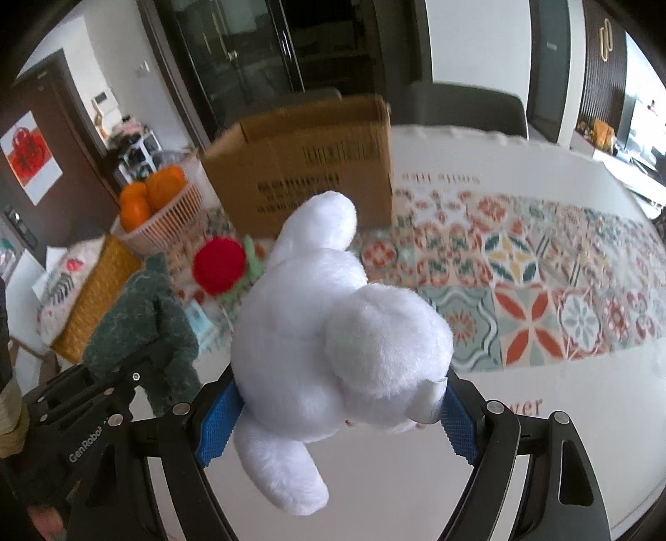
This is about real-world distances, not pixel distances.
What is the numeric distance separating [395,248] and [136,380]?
1.002 ft

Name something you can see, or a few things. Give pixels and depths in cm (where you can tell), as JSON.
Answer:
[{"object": "patterned cloth", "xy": [520, 291], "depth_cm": 25.4}, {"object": "table", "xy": [555, 390]}, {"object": "red knitted ball", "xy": [219, 266], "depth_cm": 28.6}, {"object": "patterned cushion", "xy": [63, 283]}, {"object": "white plush toy", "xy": [337, 337], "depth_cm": 7.6}]

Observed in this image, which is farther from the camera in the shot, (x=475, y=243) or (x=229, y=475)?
(x=475, y=243)

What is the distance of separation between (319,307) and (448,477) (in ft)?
0.702

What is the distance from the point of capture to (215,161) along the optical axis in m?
0.257

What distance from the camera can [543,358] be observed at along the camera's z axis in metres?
0.205

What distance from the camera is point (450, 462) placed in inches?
6.91

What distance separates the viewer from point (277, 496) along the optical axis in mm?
75

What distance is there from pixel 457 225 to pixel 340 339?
1.055 feet

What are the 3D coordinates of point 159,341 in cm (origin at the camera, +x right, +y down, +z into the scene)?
(-11.5, 3.6, 13.5)

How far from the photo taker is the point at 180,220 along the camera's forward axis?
419 millimetres

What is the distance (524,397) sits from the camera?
0.623 feet

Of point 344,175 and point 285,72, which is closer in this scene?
point 344,175

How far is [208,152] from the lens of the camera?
10.74 inches

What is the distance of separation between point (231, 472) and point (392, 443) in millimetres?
167

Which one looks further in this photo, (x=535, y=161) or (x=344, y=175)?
(x=535, y=161)

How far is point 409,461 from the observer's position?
0.185 m

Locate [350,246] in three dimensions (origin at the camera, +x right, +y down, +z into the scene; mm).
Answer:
(18, -52, 337)
